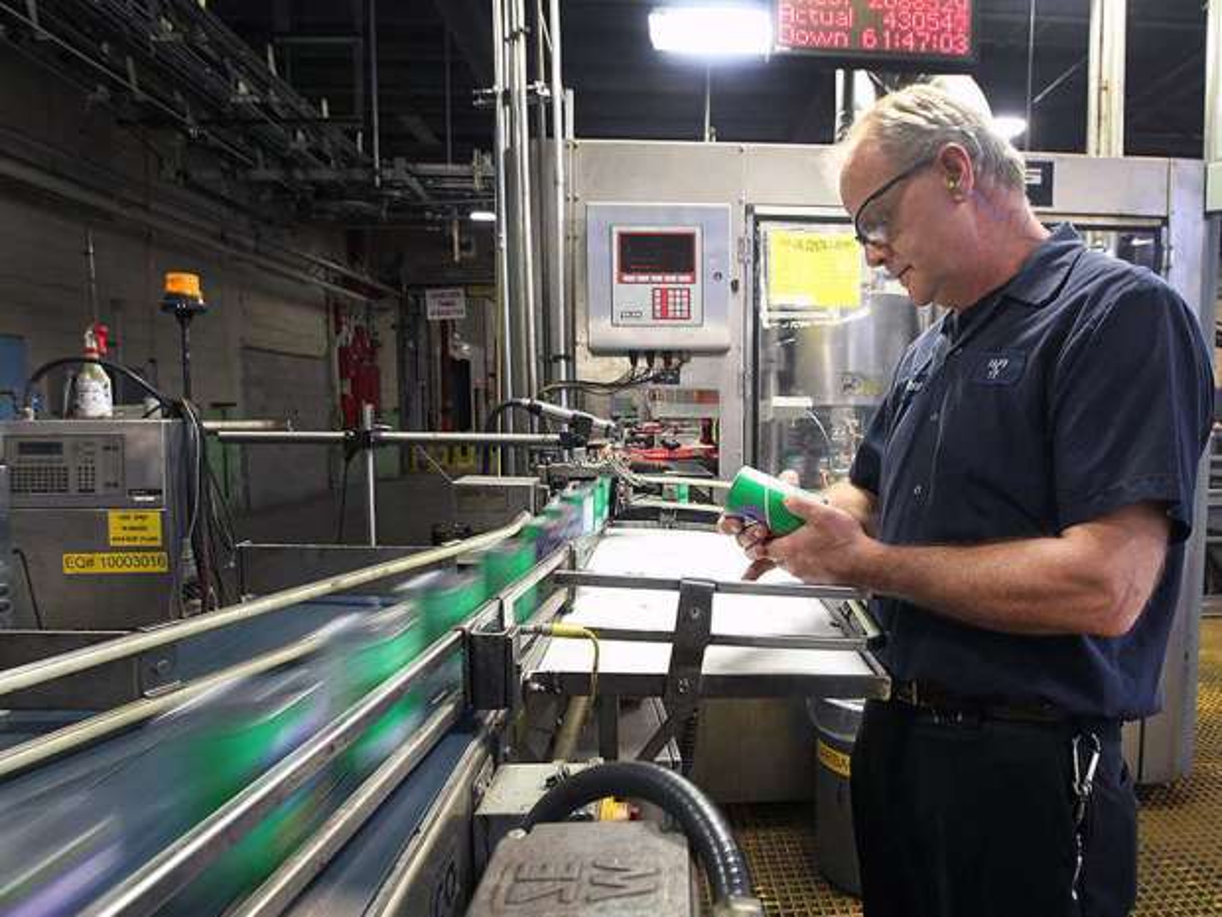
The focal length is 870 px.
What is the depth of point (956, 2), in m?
2.036
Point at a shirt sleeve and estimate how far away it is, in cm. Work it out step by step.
Pixel: (1132, 407)
Edge pixels: (1116, 509), (1150, 277)
Apparent size = √((1150 - 1116)² + (509 - 277)²) = 234 px
Physical size ≈ 23.3 cm
Depth = focal length · physical size / apparent size = 870 · 23.3 / 234 = 86.6 cm
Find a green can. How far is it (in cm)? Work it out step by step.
Pixel: (763, 501)
Edge pixels: (730, 484), (805, 523)
Apparent size = √((805 - 730)² + (523 - 484)²) = 85 px
Physical size ≈ 10.1 cm
Depth = focal length · physical size / apparent size = 870 · 10.1 / 85 = 103.4 cm
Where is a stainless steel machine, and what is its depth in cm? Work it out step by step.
Pixel: (860, 318)
Edge pixels: (546, 182), (1203, 478)
Apparent size = √((1203 - 546)² + (478 - 182)²) = 721 px
Physical size ≈ 174.9 cm
Depth = focal length · physical size / apparent size = 870 · 174.9 / 721 = 211.0 cm
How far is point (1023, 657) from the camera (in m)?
0.934
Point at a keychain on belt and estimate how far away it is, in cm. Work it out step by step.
Pixel: (1083, 793)
Edge pixels: (1075, 900), (1088, 732)
Apparent size = √((1088 - 1075)² + (900 - 732)²) = 169 px
Physical size ≈ 18.2 cm
Depth = focal length · physical size / apparent size = 870 · 18.2 / 169 = 93.7 cm
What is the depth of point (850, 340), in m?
2.205
